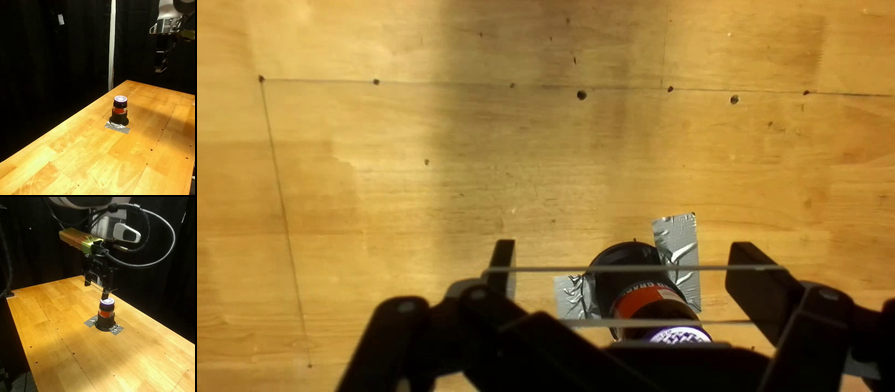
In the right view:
### Does the camera see the thin pale elastic at (547, 268) at a greater distance than the bottle at (641, 300)? Answer yes or no.
yes

### Give the 3D distance separating the thin pale elastic at (547, 268) and the bottle at (641, 300).
roughly 118 millimeters

### What's the camera depth reading for the spot at pixel (297, 367)?
Approximately 444 millimeters.

### Hey, which is nearer the camera, the spot at pixel (513, 185) or the spot at pixel (735, 265)?
The spot at pixel (735, 265) is the nearer one.

### What's the depth of the spot at pixel (864, 91) in this frame?
Depth: 422 millimeters.

